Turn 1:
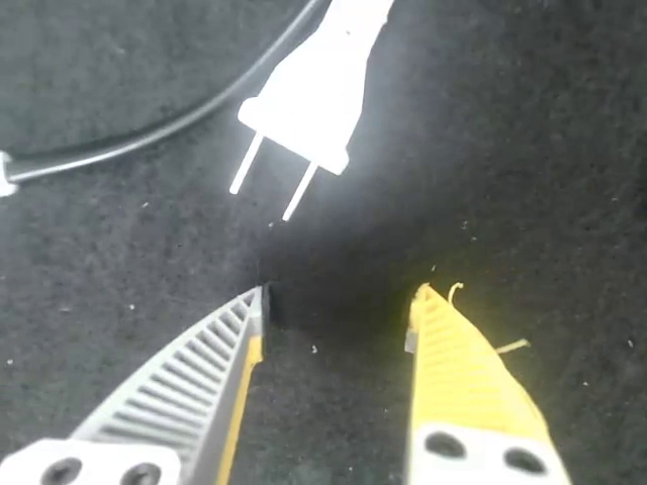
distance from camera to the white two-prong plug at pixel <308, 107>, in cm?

8.8 centimetres

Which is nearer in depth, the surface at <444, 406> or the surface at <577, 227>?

the surface at <444, 406>

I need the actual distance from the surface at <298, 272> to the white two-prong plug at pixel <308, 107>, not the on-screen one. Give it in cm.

4.2 centimetres

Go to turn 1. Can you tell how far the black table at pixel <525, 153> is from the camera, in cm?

10.5 centimetres

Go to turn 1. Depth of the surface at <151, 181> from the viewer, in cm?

10.4 centimetres

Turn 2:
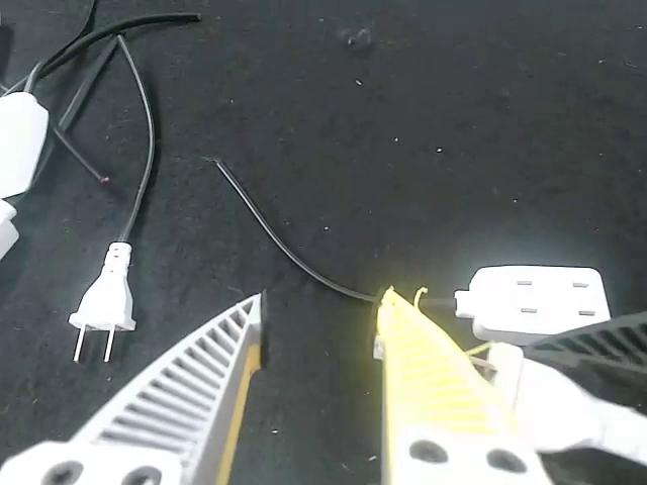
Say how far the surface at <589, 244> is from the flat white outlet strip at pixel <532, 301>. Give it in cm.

5.8 centimetres

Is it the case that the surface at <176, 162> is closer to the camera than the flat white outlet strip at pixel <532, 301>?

no

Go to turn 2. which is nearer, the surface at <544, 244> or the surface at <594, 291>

the surface at <594, 291>

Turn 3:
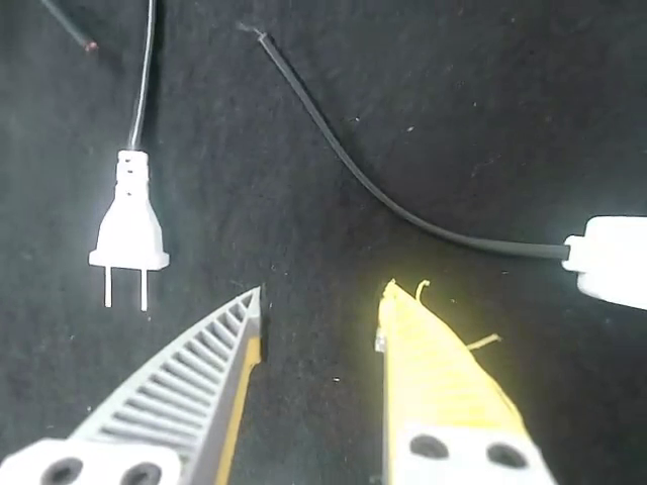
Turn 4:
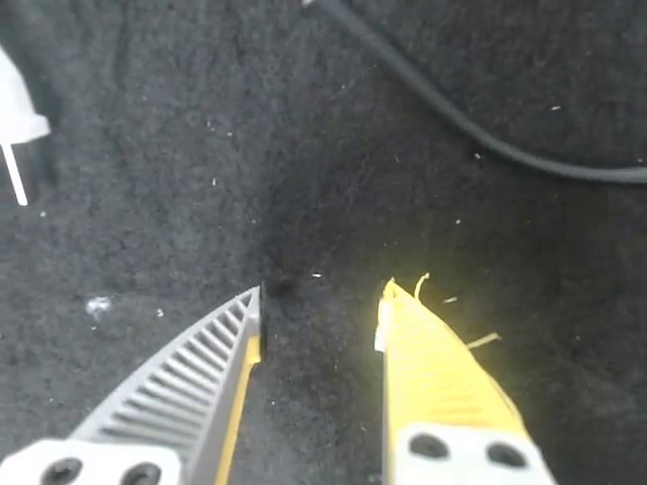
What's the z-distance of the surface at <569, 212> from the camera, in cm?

12.2 centimetres

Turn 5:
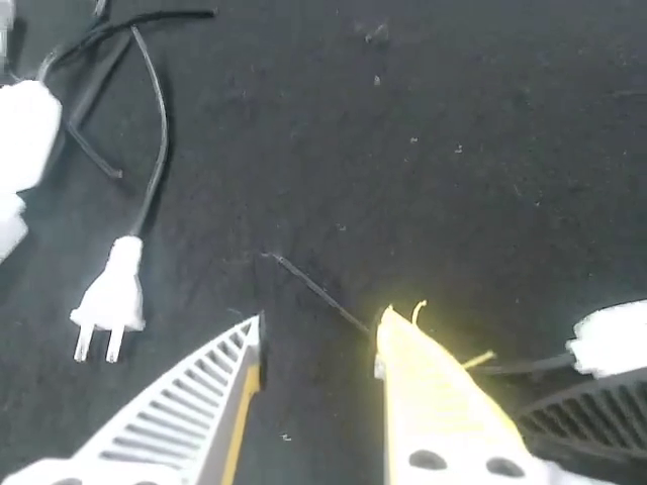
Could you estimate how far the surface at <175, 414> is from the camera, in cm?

8.4 centimetres

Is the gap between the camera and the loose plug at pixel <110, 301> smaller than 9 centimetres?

no

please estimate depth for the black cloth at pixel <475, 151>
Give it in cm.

22.4 centimetres

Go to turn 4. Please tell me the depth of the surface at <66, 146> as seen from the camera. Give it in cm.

11.4 centimetres

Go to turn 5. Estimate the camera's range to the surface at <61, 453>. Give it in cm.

16.8 centimetres

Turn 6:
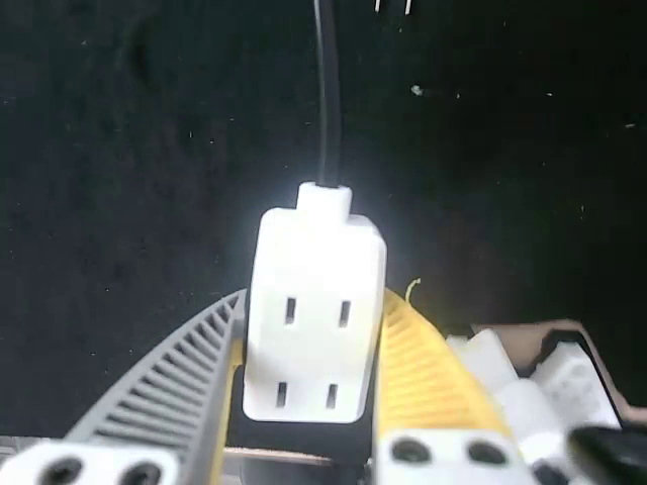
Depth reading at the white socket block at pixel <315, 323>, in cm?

10.8 centimetres

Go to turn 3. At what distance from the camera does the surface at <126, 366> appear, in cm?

16.9 centimetres

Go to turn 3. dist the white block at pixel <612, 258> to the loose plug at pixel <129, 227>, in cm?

15.7 centimetres

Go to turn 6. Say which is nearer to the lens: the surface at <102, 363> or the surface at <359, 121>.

the surface at <359, 121>

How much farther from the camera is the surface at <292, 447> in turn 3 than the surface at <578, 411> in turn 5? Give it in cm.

5.8 centimetres

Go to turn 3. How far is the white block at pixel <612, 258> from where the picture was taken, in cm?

14.7 centimetres

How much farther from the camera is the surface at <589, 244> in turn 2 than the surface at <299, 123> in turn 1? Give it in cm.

13.0 centimetres

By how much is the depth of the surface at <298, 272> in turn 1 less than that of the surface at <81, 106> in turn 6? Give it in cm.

12.3 centimetres

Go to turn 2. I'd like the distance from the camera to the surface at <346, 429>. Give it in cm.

18.1 centimetres

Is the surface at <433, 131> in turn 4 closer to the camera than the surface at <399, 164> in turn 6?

yes

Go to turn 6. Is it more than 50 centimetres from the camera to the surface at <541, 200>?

no

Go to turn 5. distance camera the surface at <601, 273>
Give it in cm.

19.7 centimetres

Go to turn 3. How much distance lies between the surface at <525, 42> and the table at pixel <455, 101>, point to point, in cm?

3.1 centimetres

